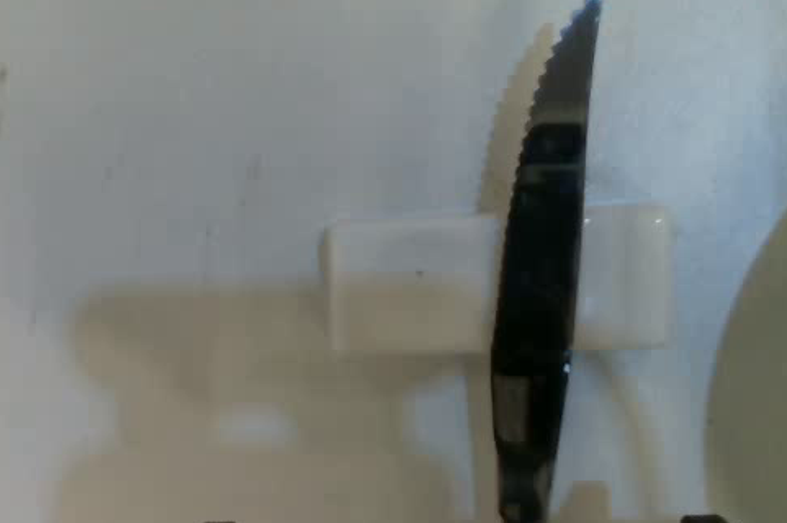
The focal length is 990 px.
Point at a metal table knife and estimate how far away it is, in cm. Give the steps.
Position in the image: (545, 213)
Opposite edges: (492, 340), (570, 347)
Size in pixels = √((570 − 492)² + (347 − 340)²) = 78 px
Real size ≈ 1.7 cm
Depth = focal length × real size ÷ size in pixels = 990 × 1.7 ÷ 78 = 21.6 cm
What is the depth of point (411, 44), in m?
0.237
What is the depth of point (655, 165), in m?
0.231
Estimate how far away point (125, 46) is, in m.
0.249
